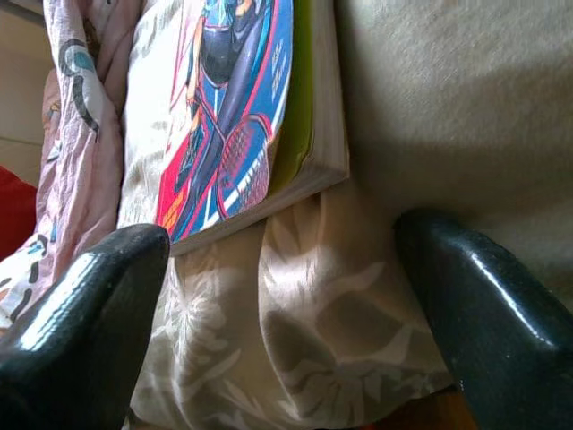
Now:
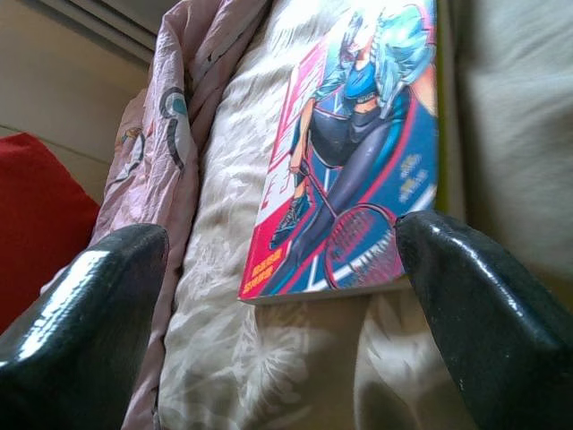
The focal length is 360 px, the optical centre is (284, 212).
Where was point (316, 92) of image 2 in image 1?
[204, 8]
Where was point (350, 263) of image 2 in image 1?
[237, 187]
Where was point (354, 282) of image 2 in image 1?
[240, 207]
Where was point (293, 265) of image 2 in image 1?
[192, 204]
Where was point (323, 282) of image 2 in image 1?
[216, 214]
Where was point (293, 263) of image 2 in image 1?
[192, 202]
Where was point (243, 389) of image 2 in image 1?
[176, 345]
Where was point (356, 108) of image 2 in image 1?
[237, 12]
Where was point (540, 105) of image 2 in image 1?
out of view
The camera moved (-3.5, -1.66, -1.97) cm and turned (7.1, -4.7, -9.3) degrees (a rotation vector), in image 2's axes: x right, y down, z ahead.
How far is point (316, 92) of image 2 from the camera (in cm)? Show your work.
Same point in image 1: (204, 8)
Lens distortion: small
With the camera's turn undone = (204, 8) rotated by (-7.1, 4.7, 9.3) degrees = (266, 58)
Disparity in x = 266 - 316 = -50 px
Pixels from centre = 266 - 284 = -18 px
Depth = (focal length × move right - pixels from centre × move ahead) / disparity = (360 × (-3.5) - (-18) × (-1.97)) / (-50) = (-1260 - 35.46) / (-50) = -1295.46 / (-50) = 25.9 cm
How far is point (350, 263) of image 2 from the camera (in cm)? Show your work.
Same point in image 1: (237, 187)
Lens distortion: small
With the camera's turn undone = (237, 187) rotated by (-7.1, 4.7, 9.3) degrees = (268, 227)
Disparity in x = 268 - 350 = -82 px
Pixels from centre = 268 - 284 = -16 px
Depth = (focal length × move right - pixels from centre × move ahead) / disparity = (360 × (-3.5) - (-16) × (-1.97)) / (-82) = (-1260 - 31.52) / (-82) = -1291.52 / (-82) = 15.8 cm
